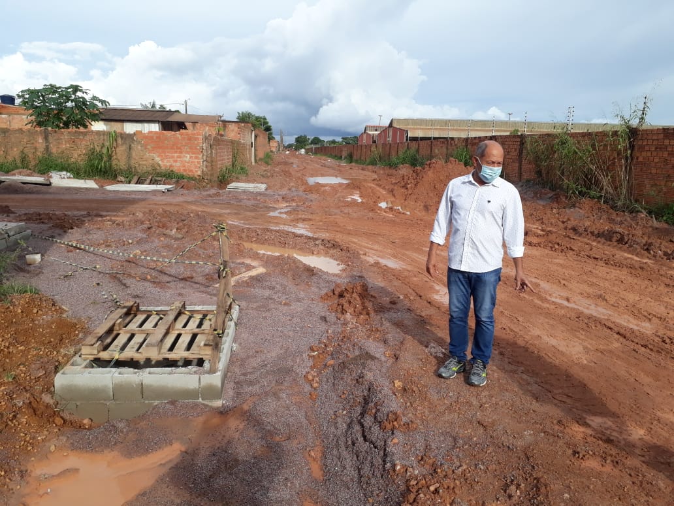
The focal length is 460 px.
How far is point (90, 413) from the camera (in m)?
3.44
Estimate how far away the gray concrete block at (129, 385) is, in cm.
343.8
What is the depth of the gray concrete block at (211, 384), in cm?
348.0
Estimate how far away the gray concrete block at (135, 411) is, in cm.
343.9
